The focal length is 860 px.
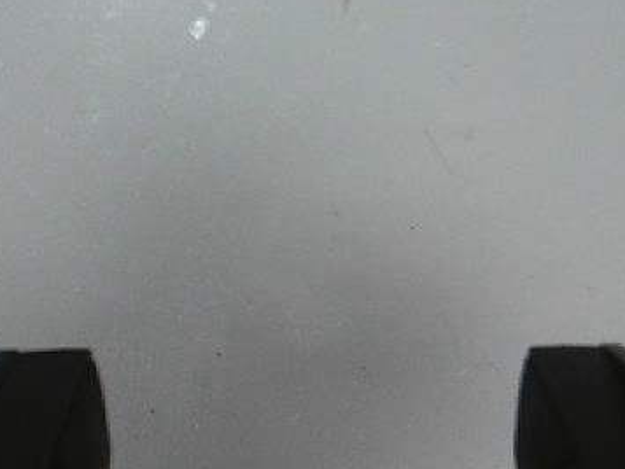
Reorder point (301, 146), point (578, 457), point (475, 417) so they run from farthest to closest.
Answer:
point (301, 146), point (475, 417), point (578, 457)

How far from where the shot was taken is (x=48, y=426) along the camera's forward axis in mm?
93

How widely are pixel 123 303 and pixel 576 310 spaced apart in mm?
143

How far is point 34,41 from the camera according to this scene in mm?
299

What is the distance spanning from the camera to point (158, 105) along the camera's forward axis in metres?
0.292

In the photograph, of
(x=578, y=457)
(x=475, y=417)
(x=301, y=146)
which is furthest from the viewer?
(x=301, y=146)

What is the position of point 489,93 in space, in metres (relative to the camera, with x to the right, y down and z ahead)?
(0.059, -0.047, 0.288)

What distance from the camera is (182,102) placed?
292 mm

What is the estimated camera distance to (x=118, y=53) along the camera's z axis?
0.297m

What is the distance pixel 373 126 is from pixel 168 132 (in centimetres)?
6.9

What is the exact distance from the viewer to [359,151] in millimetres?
286

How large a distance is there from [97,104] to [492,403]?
0.533ft

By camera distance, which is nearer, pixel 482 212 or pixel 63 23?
pixel 482 212

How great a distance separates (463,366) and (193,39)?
142 mm

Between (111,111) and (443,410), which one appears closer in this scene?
(443,410)

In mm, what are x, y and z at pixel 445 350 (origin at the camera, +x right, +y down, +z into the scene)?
(41, 36, 271)

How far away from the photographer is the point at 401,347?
0.272 metres

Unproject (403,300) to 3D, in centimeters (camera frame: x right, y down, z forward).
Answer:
(2.9, 2.1, 27.5)

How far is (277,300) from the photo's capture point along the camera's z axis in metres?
0.276

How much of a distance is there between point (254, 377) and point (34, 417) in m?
0.178

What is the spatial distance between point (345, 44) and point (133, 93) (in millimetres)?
75

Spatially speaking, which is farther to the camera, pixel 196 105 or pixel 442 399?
pixel 196 105

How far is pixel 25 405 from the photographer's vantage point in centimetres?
9.7
